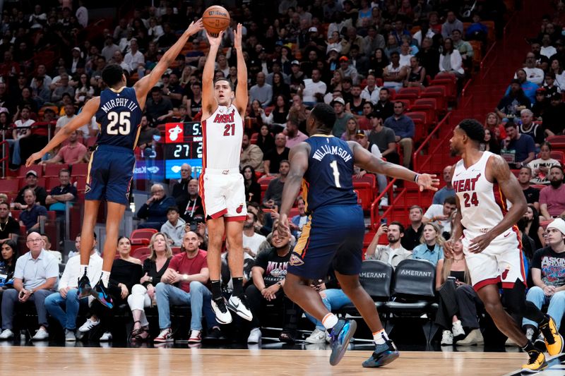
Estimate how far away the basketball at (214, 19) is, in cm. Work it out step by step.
Edges: (216, 5), (216, 37)
Real size ≈ 32.6 cm
Size in the image = 37 - 5 = 32 px
Focal length ≈ 810 px
Distance from the camera = focal length × real size / size in the image = 810 × 32.6 / 32 = 825.2 cm
